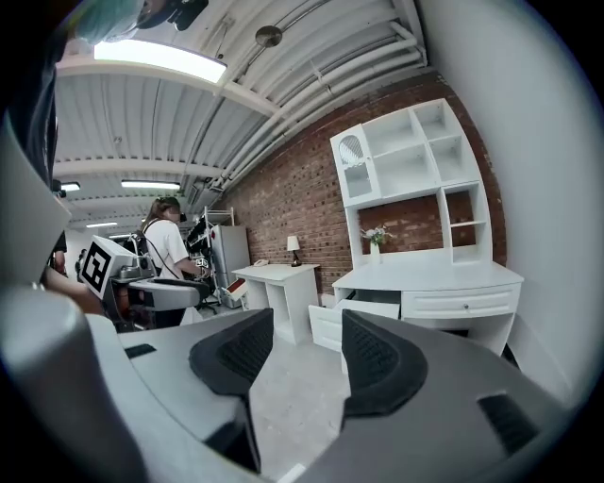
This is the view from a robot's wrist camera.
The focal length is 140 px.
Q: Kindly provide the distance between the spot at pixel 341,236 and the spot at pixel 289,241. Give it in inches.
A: 25.7
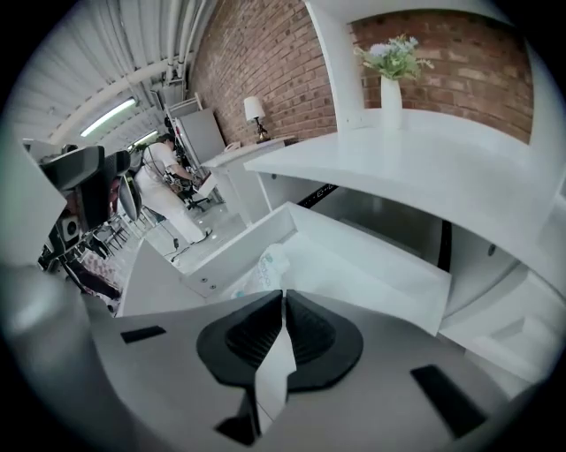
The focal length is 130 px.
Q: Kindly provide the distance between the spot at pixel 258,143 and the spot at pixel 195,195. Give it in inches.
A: 87.3
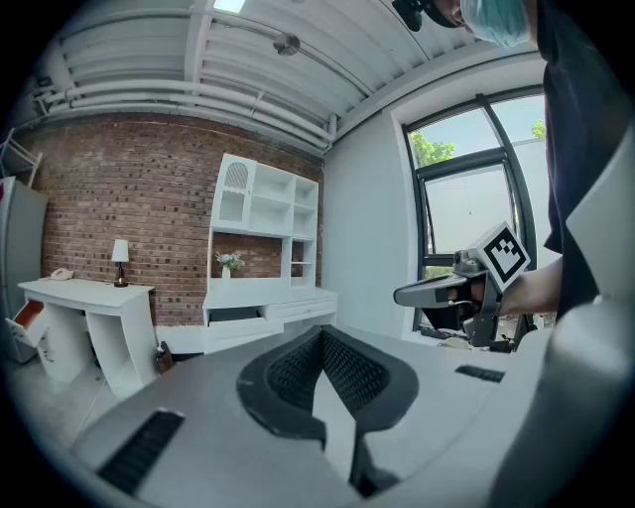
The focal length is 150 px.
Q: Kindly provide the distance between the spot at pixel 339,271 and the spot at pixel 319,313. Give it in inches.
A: 26.6
